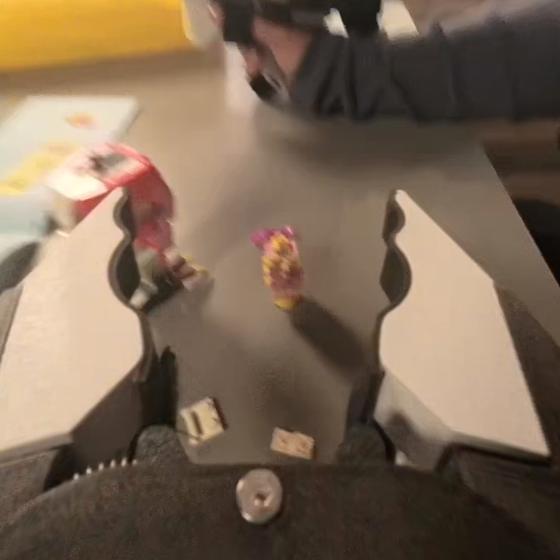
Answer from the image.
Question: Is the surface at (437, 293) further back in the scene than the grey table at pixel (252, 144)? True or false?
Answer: false

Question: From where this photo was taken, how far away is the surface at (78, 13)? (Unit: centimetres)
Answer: 39.0 cm

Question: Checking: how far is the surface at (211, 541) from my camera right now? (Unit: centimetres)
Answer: 5.1 cm

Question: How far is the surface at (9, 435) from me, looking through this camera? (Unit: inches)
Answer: 2.5 in

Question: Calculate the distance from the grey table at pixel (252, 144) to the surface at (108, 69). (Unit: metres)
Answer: 0.245 m

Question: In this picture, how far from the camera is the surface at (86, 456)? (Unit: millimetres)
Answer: 65 mm

